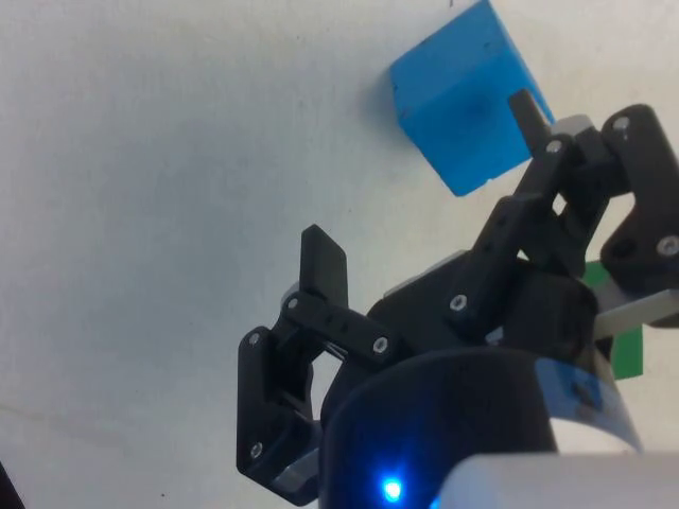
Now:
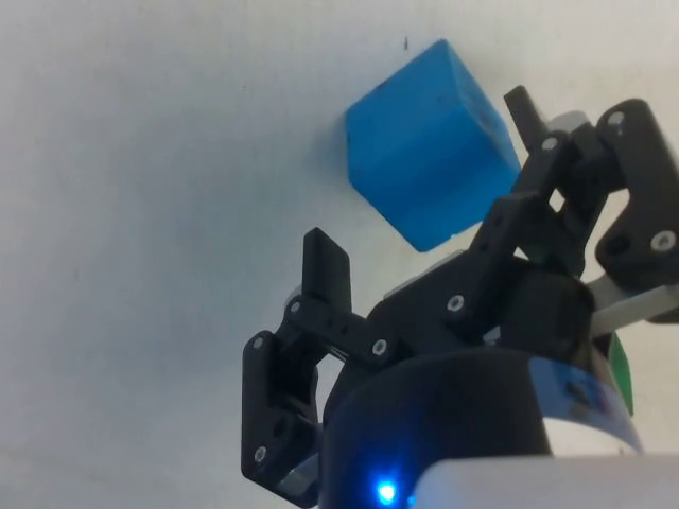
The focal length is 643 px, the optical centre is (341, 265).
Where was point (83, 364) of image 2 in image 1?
[113, 316]
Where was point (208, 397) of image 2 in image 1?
[231, 355]
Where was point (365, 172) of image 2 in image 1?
[413, 113]
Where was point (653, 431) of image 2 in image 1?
[655, 404]
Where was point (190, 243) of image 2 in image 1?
[230, 194]
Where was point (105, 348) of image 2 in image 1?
[137, 300]
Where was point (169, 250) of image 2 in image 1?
[209, 201]
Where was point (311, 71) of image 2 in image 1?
[360, 24]
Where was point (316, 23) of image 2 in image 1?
out of view
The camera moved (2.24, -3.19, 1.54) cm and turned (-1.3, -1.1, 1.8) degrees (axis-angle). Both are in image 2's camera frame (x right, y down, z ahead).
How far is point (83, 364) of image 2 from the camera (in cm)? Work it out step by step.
Match in image 1: (113, 316)
Lens distortion: small
Corrected for the turn = (113, 316) rotated by (1.3, 1.1, -1.8) degrees = (129, 308)
Parallax in y = 308 - 364 = -56 px
Pixels from centre = 308 - 265 = 43 px
Depth = (focal length × move down - pixels from centre × move ahead) / parallax = (643 × (-3.19) - 43 × 1.54) / (-56) = (-2051.17 - 66.22) / (-56) = -2117.39 / (-56) = 37.8 cm
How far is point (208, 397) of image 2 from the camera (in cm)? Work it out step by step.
Match in image 1: (231, 355)
Lens distortion: small
Corrected for the turn = (231, 355) rotated by (1.3, 1.1, -1.8) degrees = (247, 343)
Parallax in y = 343 - 397 = -54 px
Pixels from centre = 343 - 265 = 78 px
Depth = (focal length × move down - pixels from centre × move ahead) / parallax = (643 × (-3.19) - 78 × 1.54) / (-54) = (-2051.17 - 120.12) / (-54) = -2171.29 / (-54) = 40.2 cm
